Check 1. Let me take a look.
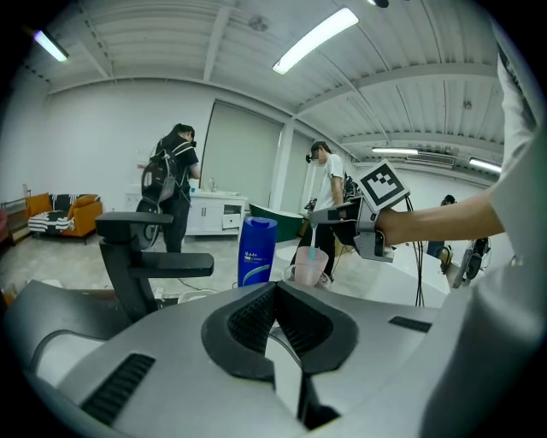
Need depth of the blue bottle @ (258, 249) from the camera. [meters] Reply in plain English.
That's 0.19 m.
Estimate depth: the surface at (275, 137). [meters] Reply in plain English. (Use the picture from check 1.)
I'd say 2.68 m.
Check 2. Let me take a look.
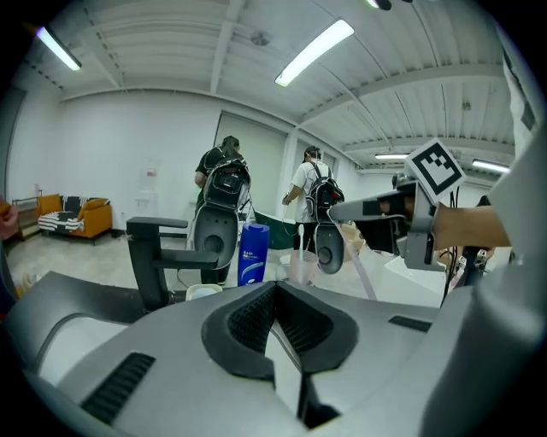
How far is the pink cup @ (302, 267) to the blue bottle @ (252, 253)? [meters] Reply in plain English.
My estimate is 0.15 m.
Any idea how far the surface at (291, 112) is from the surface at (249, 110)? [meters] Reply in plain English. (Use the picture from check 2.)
I get 0.89 m.
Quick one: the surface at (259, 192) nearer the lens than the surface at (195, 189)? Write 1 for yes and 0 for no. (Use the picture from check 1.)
0
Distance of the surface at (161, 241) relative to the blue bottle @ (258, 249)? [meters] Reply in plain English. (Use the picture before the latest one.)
~2.23 m
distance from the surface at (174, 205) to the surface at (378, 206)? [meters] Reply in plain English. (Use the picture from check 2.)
It comes to 2.68 m.
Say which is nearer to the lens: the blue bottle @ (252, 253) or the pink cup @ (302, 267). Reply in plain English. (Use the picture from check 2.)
The blue bottle is the nearer one.
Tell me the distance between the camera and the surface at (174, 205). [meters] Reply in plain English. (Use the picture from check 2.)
I'd say 1.98 m.
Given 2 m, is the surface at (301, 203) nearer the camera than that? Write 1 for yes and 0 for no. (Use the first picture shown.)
0
